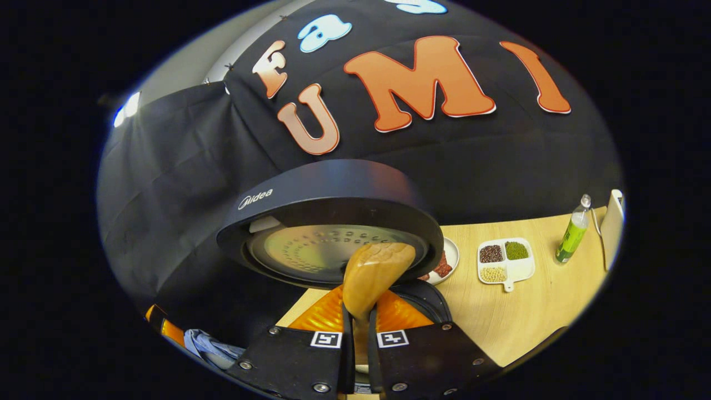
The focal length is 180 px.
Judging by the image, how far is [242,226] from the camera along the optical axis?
0.095m

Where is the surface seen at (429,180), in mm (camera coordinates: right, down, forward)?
(237, -82, 530)

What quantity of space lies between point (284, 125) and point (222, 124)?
339 millimetres

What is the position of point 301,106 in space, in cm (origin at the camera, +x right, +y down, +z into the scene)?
(-20.3, -41.6, 55.4)

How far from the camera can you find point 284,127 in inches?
25.95

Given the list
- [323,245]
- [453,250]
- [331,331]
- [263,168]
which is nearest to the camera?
[331,331]

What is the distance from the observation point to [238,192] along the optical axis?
2.137ft

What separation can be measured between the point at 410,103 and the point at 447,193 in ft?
1.095

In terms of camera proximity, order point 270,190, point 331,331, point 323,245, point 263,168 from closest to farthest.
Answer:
point 331,331
point 270,190
point 323,245
point 263,168

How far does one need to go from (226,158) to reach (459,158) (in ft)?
2.901

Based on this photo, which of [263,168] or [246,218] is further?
[263,168]

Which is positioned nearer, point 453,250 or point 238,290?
point 453,250

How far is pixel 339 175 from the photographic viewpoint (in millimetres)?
89

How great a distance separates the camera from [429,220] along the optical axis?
9.4cm

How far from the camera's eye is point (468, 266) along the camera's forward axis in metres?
0.366

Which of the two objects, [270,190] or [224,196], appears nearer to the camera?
[270,190]

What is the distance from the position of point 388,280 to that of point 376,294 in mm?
14

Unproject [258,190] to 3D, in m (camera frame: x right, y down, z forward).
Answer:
(-0.063, -0.010, 0.103)

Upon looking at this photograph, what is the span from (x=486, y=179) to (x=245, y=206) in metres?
0.571

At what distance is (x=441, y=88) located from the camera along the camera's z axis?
13.03 inches

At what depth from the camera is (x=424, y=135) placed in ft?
1.471

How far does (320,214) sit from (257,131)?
84.7 centimetres

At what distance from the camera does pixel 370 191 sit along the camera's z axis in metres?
0.080
